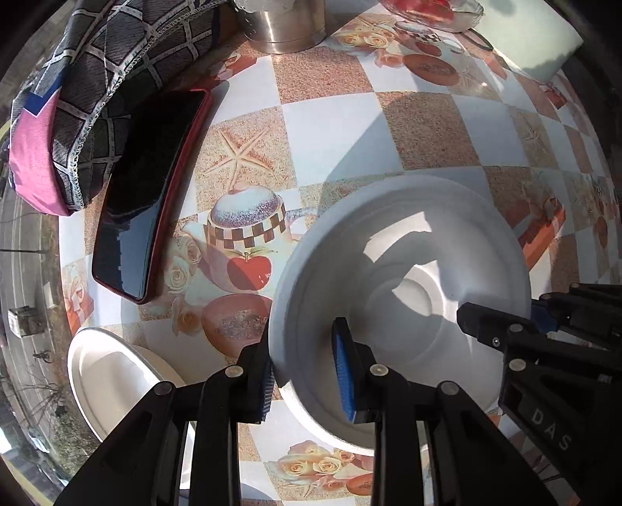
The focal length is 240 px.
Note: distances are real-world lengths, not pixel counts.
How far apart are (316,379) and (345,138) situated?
0.136 m

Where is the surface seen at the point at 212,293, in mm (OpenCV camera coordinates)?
(-56, 18, 136)

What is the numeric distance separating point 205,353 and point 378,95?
0.207 metres

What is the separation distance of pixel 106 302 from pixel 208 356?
0.104 meters

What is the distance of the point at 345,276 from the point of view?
120mm

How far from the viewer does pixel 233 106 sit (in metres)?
0.136

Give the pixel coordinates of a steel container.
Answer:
[283,27]

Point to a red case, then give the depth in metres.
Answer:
[147, 194], 0.131 metres

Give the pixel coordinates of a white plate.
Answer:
(113, 382)

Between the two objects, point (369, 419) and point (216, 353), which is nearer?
point (369, 419)

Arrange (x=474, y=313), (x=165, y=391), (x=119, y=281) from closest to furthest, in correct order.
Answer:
(x=165, y=391)
(x=474, y=313)
(x=119, y=281)

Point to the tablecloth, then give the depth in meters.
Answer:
(420, 129), 0.127 meters

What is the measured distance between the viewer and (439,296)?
4.62 inches

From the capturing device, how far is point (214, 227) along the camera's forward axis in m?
0.136

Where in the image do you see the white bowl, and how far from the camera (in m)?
[404, 272], 0.120 m

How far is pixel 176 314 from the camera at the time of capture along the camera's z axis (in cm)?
13.8

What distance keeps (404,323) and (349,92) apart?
0.500ft

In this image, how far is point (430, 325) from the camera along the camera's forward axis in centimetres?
12.1

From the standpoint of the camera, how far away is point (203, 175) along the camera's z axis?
5.39 inches

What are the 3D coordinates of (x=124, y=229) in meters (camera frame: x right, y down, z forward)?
(-0.128, -0.024, 0.132)

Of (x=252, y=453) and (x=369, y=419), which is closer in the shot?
(x=369, y=419)

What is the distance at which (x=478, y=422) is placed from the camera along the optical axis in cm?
4.4
